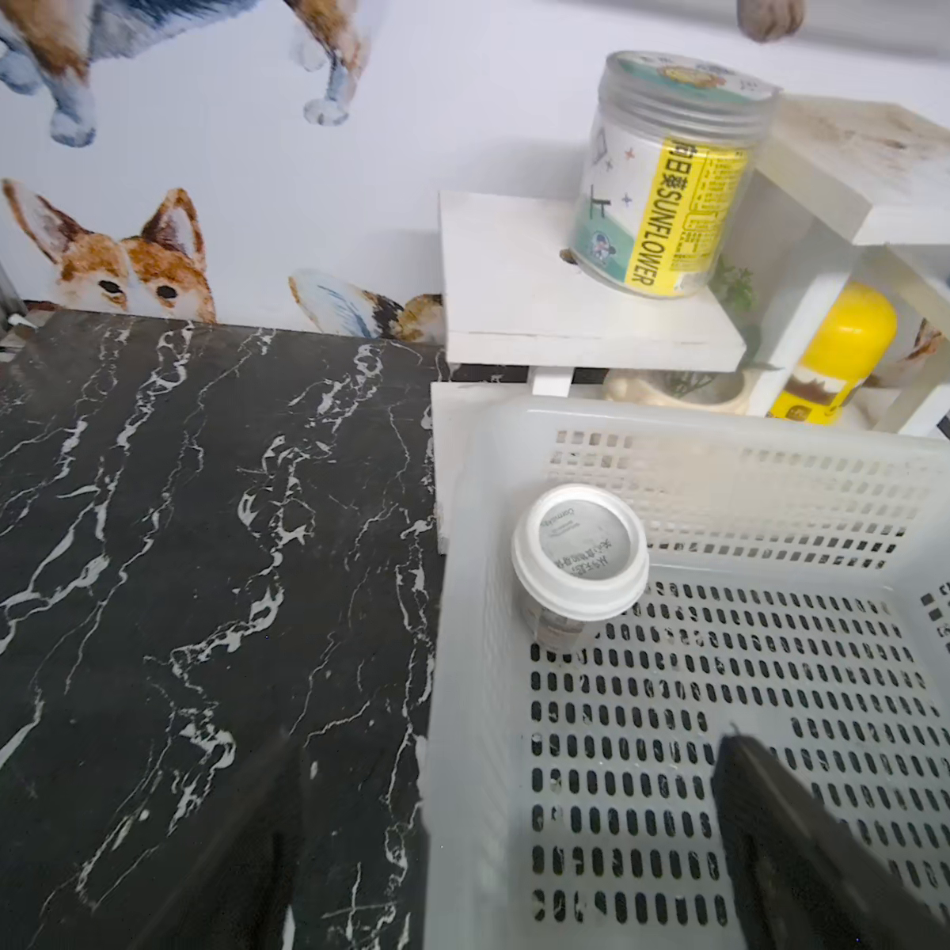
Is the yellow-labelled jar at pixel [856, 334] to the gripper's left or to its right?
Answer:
right
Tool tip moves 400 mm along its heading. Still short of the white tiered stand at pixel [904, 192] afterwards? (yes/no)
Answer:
no
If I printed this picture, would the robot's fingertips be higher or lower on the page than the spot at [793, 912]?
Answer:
higher
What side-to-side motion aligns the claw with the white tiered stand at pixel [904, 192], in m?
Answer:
right 0.168 m
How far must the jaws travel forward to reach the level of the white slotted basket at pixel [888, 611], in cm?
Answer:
about 21.9 cm
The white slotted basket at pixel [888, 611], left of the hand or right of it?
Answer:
right
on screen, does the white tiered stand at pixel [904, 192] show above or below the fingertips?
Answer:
above
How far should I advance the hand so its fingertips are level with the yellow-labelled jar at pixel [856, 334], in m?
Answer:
about 0.297 m
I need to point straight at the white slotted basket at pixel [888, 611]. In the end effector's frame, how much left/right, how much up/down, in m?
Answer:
right 0.256 m, down 0.161 m
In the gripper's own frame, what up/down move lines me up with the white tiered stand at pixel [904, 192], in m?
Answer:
up 0.082 m
